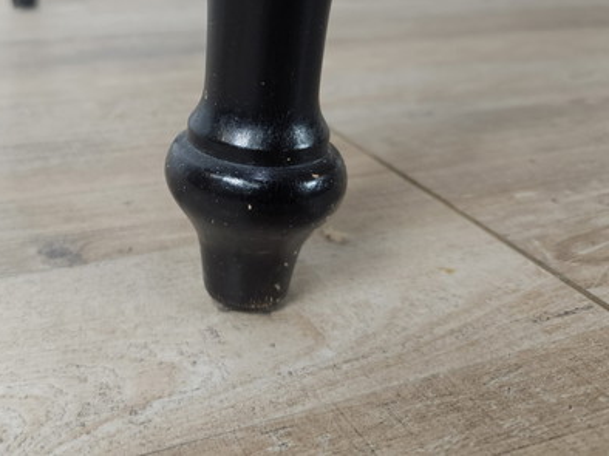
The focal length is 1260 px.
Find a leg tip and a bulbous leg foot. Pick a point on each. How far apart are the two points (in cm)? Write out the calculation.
Leg tip: pixel (248, 277), depth ~ 37.6 cm
Bulbous leg foot: pixel (252, 218), depth ~ 35.3 cm
Gap across the image ~ 1.9 cm
Depth gap = 37.6 - 35.3 = 2.3 cm
Total distance = sqrt(gap across the image**2 + depth gap**2) = sqrt(1.9**2 + 2.3**2) = 3.0 cm
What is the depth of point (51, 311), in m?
0.388
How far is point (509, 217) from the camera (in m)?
0.456
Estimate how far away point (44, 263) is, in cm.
41.8
